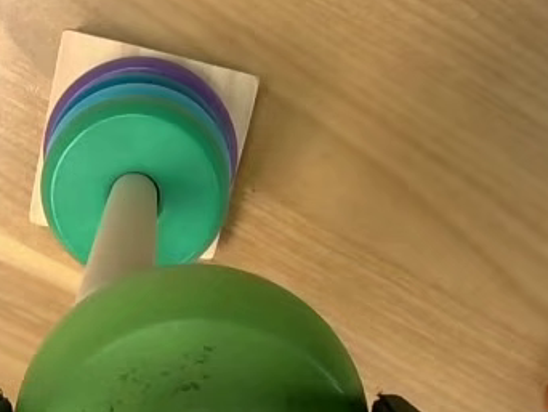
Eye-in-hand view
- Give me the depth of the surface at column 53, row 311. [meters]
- Depth: 0.292 m.
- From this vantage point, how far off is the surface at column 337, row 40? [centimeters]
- Maybe 28.1 cm.
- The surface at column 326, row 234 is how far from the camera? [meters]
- Looks like 0.306 m.
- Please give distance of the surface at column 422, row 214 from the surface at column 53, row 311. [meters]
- ~0.185 m
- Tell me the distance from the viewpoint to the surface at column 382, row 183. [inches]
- Estimated at 11.9 in.
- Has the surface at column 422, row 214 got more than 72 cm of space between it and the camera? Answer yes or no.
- no
